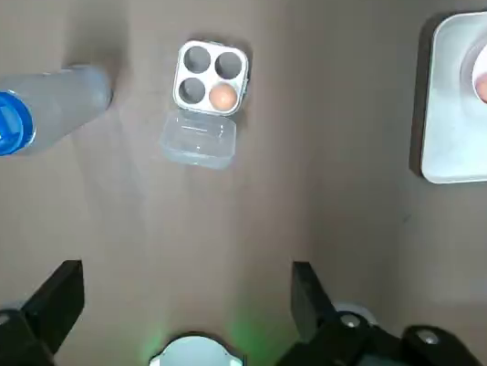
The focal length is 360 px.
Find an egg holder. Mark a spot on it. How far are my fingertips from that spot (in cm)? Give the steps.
Where the fingertips would meet: at (189, 267), depth ≈ 15.6 cm
Egg holder: at (208, 65), depth ≈ 54.3 cm
Ahead = object depth - fingertip depth = 54.3 - 15.6 = 38.7 cm
Right of the fingertips ≈ 0.8 cm
Down from the fingertips ≈ -18.4 cm
Total distance = √(ahead² + right² + down²) = √(38.7² + 0.8² + (-18.4)²) = 42.9 cm
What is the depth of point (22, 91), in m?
0.363
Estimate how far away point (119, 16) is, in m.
0.540
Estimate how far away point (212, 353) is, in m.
0.697
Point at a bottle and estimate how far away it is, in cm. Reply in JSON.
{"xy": [21, 114], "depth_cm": 34.6}
